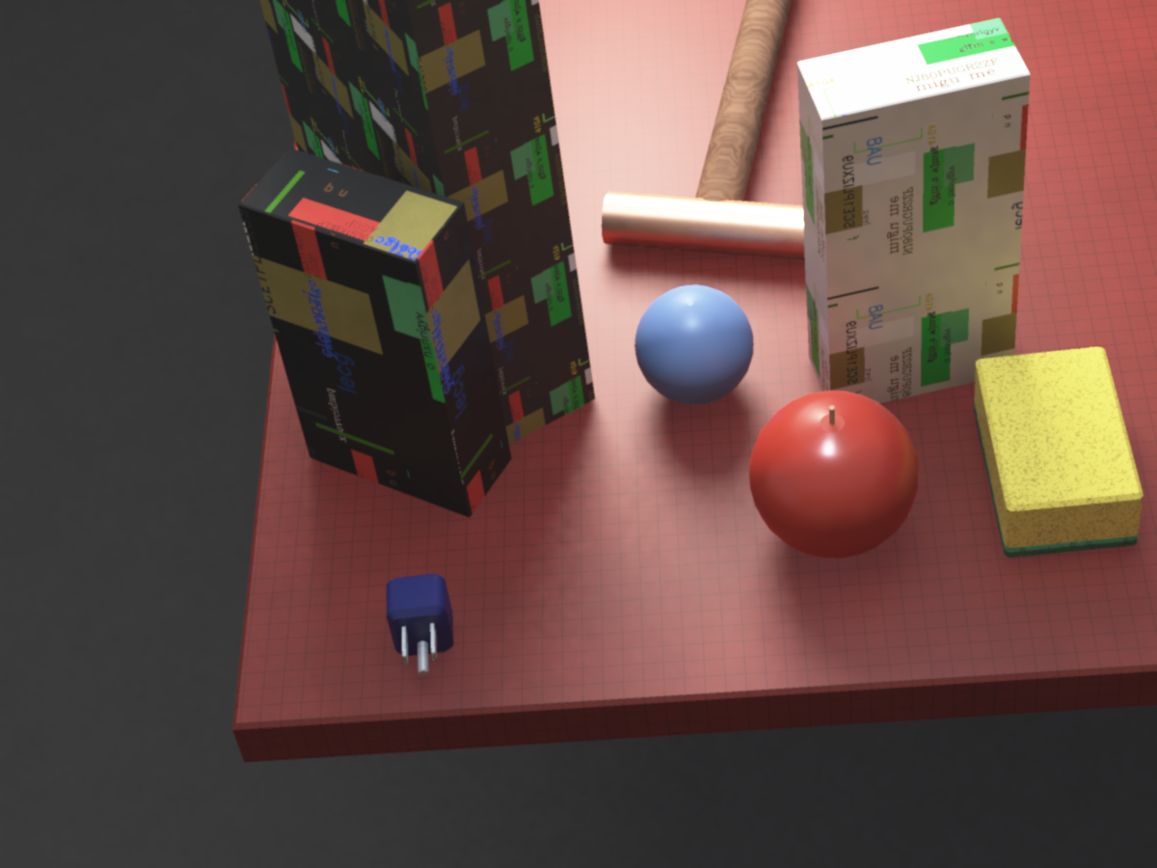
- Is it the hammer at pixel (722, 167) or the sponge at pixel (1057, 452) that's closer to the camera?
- The sponge.
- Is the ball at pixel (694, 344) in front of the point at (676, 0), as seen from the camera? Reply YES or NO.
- YES.
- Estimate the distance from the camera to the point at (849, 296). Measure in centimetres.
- 107.3 centimeters.
